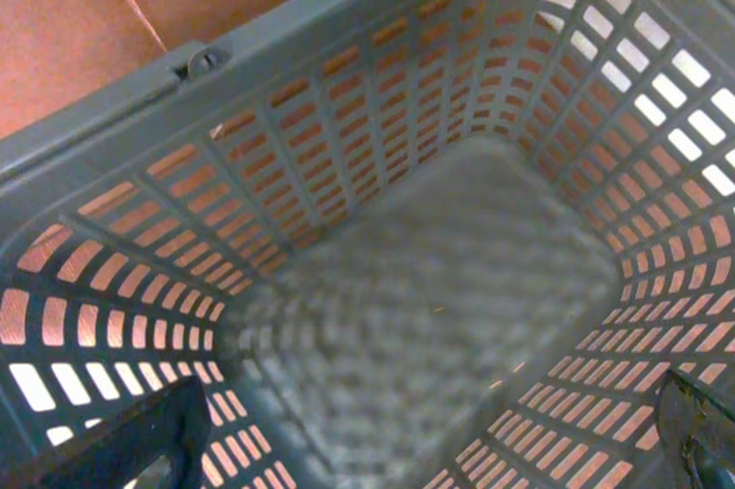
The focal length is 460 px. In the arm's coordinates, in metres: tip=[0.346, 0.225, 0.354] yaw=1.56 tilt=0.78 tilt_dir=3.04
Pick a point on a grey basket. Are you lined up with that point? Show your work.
Grey basket: pixel (429, 328)
Where the gripper would land if lowered vertically: (399, 392)
Gap right in the picture: about 0.026 m
Gap up in the picture: about 0.057 m
Picture right, in the arm's axes = (cos(yaw), sin(yaw)) = (cos(1.56), sin(1.56)) = (0.011, 1.000)
Picture up, in the arm's axes = (-sin(yaw), cos(yaw)) = (-1.000, 0.011)
Move = gap right * picture right + gap up * picture up = 0.026 * (0.011, 1.000) + 0.057 * (-1.000, 0.011) = (-0.057, 0.027) m
Goal = tip + move = (0.346, 0.225) + (-0.057, 0.027) = (0.289, 0.252) m
Distance to move = sqrt((-0.057)^2 + 0.027^2) = 0.063 m
Lined up (within 0.02 m)? 0.063 >= 0.02, so no
